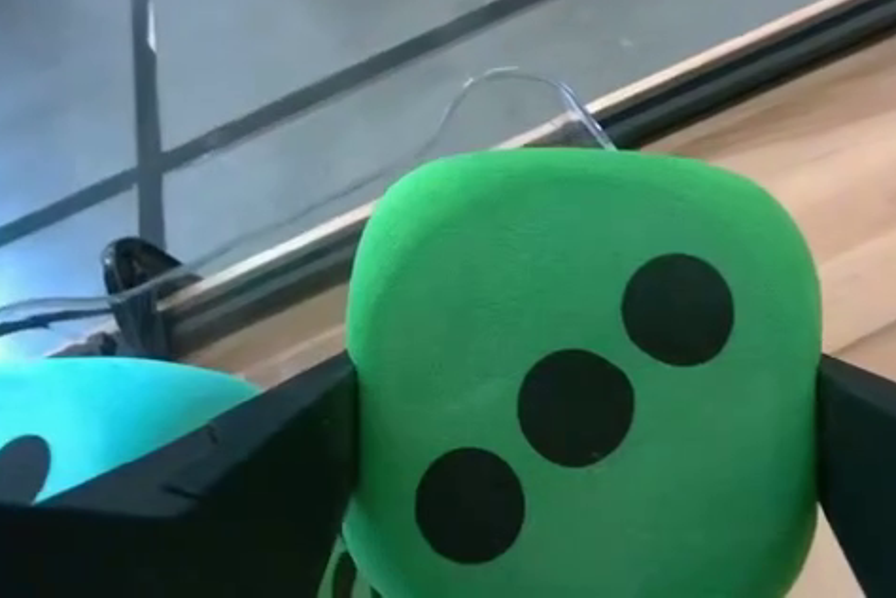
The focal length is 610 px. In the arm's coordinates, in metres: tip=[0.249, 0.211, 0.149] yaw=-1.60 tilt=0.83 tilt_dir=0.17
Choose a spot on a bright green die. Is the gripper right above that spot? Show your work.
Bright green die: pixel (581, 371)
Spot straight below the gripper: (581, 369)
Error right in the picture ≈ 0.002 m
Error up in the picture ≈ -0.005 m
Picture right, in the arm's axes = (cos(yaw), sin(yaw)) = (cos(-1.60), sin(-1.60)) = (-0.029, -1.000)
Picture up, in the arm's axes = (-sin(yaw), cos(yaw)) = (1.000, -0.029)
Move = error right * picture right + error up * picture up = 0.002 * (-0.029, -1.000) + (-0.005) * (1.000, -0.029) = (-0.005, -0.002) m
Target = tip + move = (0.249, 0.211) + (-0.005, -0.002) = (0.244, 0.209) m
Distance to move = sqrt((-0.005)^2 + (-0.002)^2) = 0.005 m
Lined up (within 0.02 m)? 0.005 < 0.02, so yes
